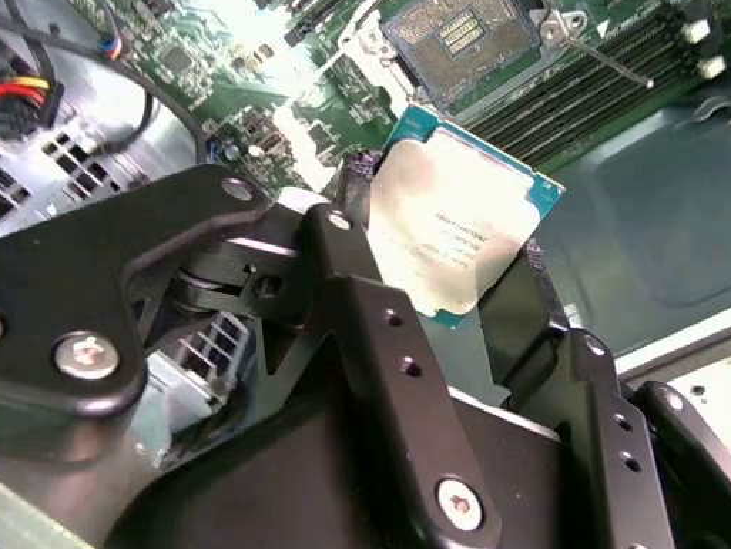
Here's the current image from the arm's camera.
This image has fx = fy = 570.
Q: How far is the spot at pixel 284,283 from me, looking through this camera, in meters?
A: 0.109
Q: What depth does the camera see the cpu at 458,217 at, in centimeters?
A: 14.2
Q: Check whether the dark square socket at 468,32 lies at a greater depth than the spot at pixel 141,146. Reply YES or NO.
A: NO
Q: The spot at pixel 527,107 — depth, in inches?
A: 11.1
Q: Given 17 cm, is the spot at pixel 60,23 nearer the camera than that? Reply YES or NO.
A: NO
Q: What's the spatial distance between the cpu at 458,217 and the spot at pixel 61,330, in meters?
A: 0.099
